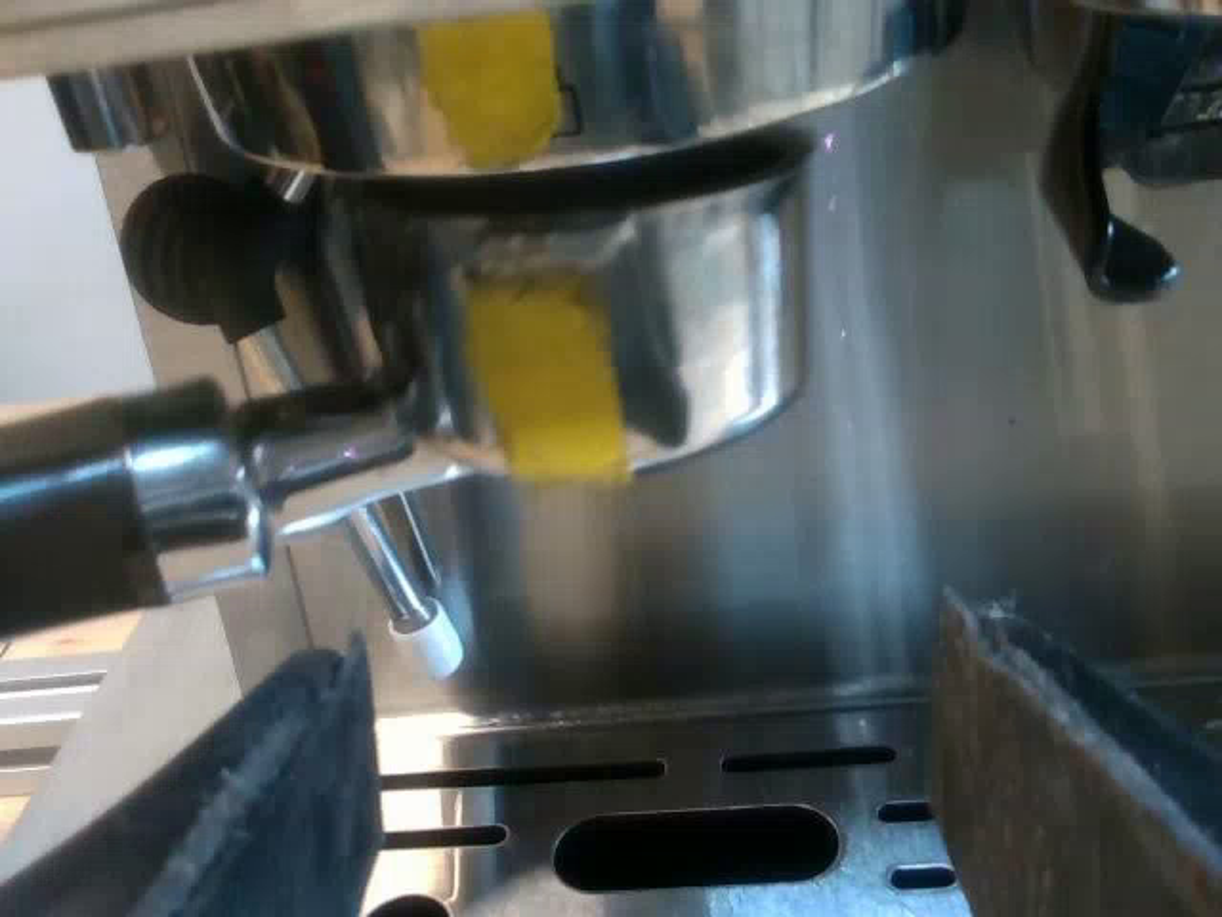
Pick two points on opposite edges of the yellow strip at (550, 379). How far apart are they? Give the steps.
Physical size: about 1.8 cm
Edges: (477, 394), (612, 368)
Size in pixels = sqrt((612 - 477)^2 + (394 - 368)^2) = 137 px
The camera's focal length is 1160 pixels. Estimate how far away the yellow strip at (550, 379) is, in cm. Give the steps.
Depth = focal length * physical size / size in pixels = 1160 * 1.8 / 137 = 15.2 cm
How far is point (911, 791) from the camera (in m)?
0.231
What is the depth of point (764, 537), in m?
0.246
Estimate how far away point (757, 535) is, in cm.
24.6
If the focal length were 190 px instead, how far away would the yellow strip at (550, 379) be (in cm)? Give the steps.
Depth = focal length * physical size / size in pixels = 190 * 1.8 / 137 = 2.5 cm
